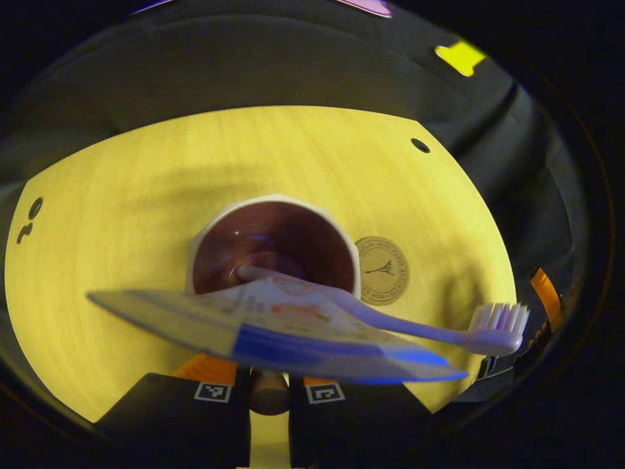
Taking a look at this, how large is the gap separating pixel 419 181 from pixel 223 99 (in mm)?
379

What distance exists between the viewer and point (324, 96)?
0.316 m

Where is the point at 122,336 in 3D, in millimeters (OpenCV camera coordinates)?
(-190, 123, 122)

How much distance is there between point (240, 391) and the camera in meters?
0.057

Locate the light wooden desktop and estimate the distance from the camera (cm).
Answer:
[149,195], 19.9 cm

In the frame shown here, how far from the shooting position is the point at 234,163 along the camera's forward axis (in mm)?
253

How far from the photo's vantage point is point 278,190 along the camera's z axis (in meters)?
0.252

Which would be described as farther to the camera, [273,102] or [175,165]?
[273,102]

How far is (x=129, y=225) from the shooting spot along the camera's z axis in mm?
176

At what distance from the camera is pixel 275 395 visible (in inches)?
2.43

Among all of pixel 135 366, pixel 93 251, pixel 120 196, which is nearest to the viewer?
pixel 135 366

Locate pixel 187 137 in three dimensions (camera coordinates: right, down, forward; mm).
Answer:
(-187, -180, 254)

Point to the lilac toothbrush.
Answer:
(497, 322)

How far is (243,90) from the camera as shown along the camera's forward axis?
249 millimetres

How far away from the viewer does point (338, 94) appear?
314mm

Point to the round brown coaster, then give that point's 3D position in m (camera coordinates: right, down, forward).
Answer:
(382, 270), at (0.087, 0.048, 0.242)

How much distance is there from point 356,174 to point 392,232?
0.112m

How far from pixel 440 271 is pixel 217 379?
0.315 metres

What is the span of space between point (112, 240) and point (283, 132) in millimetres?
310

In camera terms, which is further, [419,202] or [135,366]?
[419,202]

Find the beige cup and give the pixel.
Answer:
[273, 244]
